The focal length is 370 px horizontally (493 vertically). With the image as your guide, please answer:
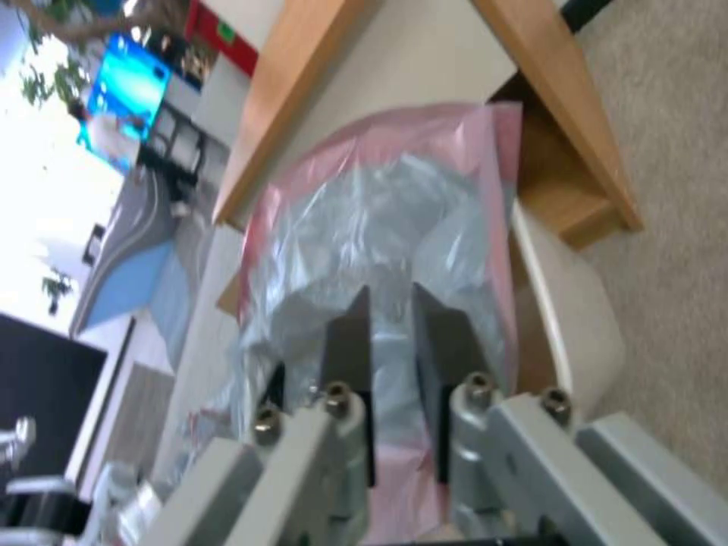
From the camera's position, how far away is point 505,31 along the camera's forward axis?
343 mm

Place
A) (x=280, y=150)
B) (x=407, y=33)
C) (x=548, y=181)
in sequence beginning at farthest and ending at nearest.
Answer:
(x=548, y=181)
(x=280, y=150)
(x=407, y=33)

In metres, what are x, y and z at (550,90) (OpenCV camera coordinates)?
(0.192, -0.142, 0.378)

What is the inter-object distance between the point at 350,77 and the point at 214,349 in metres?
1.798

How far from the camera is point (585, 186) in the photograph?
0.514 metres

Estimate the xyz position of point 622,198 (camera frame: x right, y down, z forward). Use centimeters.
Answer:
(33.3, -7.4, 47.1)

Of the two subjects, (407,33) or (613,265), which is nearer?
(407,33)

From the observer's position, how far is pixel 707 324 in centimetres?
42.1

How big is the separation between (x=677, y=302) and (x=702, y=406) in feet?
0.321

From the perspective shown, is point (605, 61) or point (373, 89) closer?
point (373, 89)

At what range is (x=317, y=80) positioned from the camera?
383 millimetres

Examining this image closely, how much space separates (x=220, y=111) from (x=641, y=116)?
3.329 feet

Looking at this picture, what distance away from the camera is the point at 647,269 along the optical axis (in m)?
0.484

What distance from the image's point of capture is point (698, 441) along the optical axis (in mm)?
393

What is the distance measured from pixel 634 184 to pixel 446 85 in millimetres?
344

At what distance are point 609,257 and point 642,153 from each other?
0.129 m

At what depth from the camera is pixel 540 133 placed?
59.7 cm

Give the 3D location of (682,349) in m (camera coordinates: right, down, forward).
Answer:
(0.376, 0.067, 0.431)

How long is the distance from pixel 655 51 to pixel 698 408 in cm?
41.8

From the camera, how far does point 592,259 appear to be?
542mm

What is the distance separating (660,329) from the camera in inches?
17.91

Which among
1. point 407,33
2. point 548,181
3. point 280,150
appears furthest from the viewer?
point 548,181
